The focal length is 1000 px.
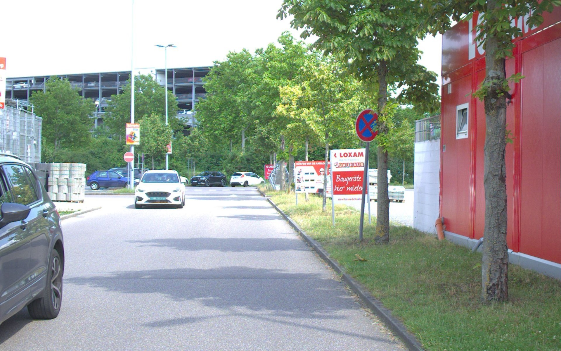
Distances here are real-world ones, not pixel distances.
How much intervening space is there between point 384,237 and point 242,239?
12.9 ft

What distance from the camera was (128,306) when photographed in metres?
11.1

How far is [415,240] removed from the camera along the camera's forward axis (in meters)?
17.5

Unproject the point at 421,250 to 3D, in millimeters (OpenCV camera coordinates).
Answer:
(2188, 1196, 15329)

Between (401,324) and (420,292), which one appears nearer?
(401,324)

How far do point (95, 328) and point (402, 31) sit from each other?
30.6 feet

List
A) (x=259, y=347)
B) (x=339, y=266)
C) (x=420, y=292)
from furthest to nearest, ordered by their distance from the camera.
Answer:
(x=339, y=266) → (x=420, y=292) → (x=259, y=347)

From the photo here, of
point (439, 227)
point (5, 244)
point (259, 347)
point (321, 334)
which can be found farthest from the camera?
point (439, 227)

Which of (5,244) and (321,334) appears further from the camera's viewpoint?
(321,334)

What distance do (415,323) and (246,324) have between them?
1.70 metres

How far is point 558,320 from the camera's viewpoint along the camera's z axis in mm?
8501

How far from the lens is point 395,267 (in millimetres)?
13448

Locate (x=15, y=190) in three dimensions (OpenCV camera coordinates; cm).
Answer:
(-245, 17, 933)

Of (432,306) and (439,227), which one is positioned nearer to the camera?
(432,306)

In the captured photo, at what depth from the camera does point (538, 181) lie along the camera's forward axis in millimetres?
12237

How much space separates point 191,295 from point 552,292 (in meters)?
4.32

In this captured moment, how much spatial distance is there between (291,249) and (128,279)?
5.54 m

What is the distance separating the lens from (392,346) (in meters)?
8.74

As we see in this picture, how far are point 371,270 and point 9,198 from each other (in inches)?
215

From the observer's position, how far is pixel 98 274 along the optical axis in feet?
47.1

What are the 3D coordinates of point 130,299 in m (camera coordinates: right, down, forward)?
(-1.74, 1.49, 11.78)

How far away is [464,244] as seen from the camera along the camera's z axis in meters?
15.6

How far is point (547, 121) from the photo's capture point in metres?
11.9
